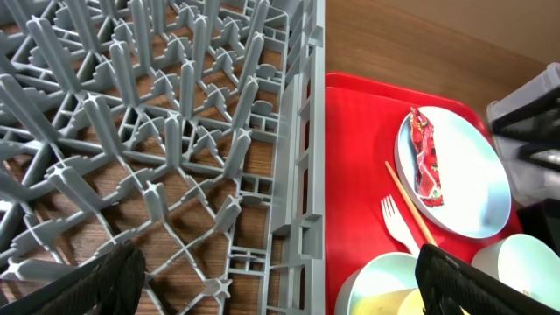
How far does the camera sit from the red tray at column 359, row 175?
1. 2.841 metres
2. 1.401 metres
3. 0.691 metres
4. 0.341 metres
4. 0.341 metres
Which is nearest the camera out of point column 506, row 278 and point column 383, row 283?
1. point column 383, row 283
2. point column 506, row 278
1. point column 383, row 283
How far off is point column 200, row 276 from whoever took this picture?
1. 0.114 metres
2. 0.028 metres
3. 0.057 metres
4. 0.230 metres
4. 0.230 metres
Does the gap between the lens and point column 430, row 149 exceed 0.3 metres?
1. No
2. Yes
2. Yes
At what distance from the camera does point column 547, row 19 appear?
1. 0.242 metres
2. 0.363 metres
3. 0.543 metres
3. 0.543 metres
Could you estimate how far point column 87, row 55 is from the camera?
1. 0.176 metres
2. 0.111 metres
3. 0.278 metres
3. 0.278 metres
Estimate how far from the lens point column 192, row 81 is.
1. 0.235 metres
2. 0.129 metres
1. 0.235 metres
